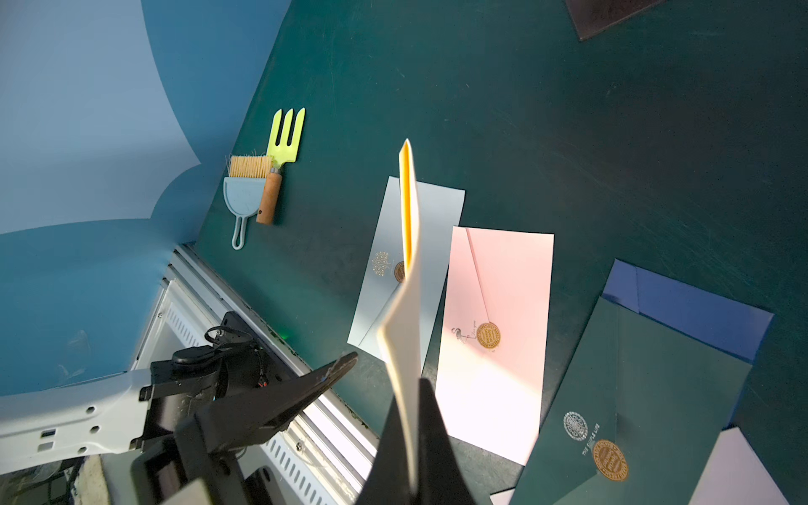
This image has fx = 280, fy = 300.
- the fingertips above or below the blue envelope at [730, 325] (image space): below
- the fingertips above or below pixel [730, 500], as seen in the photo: above
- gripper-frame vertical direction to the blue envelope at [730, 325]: down
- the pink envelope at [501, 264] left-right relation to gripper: right
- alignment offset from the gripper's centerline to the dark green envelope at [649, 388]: right: 21.8 cm, down: 13.9 cm
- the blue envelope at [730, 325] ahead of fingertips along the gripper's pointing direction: 12.1 cm
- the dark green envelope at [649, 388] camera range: 25.3 cm
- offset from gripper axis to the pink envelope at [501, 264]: right: 10.6 cm, down: 8.0 cm
